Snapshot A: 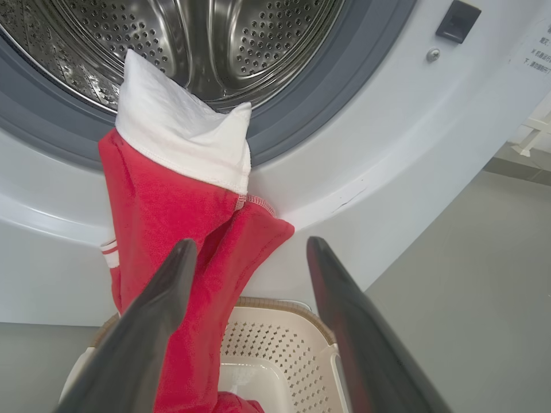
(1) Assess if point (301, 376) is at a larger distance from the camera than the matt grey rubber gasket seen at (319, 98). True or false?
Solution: true
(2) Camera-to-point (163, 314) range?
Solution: 0.074 m
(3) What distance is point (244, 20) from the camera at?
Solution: 0.479 m
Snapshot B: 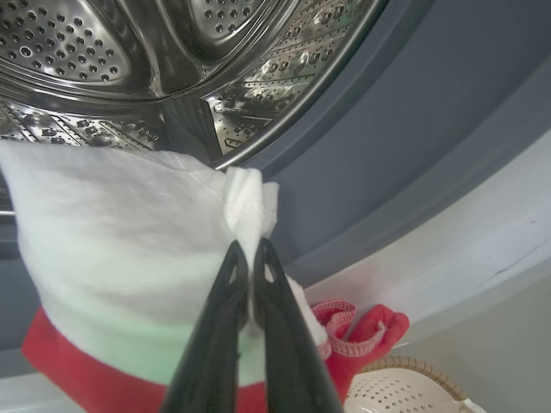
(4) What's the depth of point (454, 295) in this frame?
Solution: 0.160 m
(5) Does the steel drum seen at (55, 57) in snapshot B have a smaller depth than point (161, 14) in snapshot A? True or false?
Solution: true
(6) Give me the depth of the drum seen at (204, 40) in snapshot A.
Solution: 0.502 m
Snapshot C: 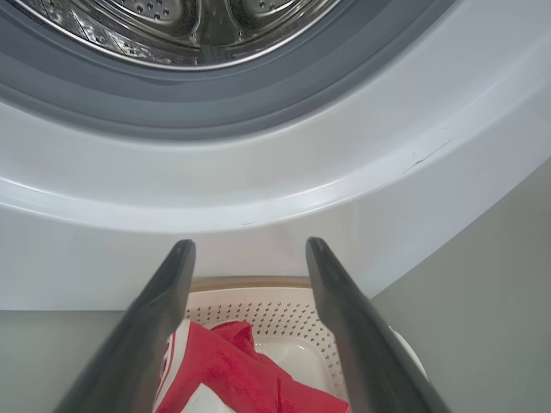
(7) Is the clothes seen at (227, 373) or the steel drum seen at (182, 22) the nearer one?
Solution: the clothes
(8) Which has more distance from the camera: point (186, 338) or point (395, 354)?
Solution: point (186, 338)
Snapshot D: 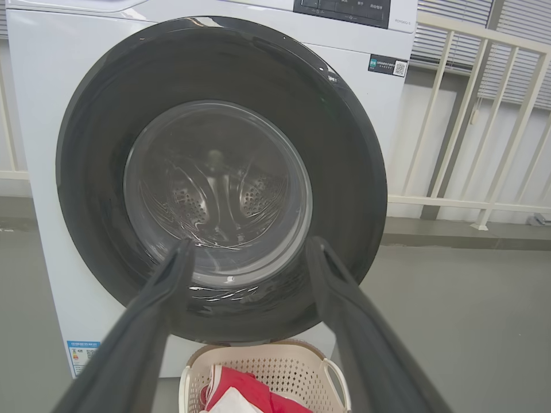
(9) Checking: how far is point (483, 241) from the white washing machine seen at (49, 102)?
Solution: 2.085 m
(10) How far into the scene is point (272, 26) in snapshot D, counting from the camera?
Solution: 0.436 m
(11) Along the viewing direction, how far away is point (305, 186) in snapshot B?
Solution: 0.126 m
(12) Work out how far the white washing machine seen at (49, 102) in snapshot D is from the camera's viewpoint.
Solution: 0.398 m
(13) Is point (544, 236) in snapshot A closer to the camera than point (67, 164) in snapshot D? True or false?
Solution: false
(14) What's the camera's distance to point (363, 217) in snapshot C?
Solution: 0.261 m
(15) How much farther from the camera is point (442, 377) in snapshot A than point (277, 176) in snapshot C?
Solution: 0.304 m
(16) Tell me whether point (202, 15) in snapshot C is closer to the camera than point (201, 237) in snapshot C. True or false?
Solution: false
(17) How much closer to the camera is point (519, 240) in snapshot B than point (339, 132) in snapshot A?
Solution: 0.103 m
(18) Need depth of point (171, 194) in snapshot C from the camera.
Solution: 0.228 m
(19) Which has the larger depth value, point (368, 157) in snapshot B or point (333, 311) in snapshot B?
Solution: point (333, 311) in snapshot B
